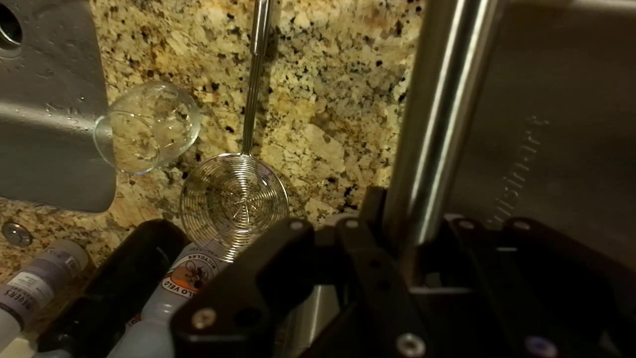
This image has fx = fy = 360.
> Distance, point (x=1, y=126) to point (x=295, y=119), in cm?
44.2 cm
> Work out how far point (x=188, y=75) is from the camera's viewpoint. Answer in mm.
428 mm
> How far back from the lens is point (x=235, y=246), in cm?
52.6 cm
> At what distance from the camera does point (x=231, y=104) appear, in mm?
437 mm
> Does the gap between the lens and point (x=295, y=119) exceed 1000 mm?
no
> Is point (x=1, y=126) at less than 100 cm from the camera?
yes
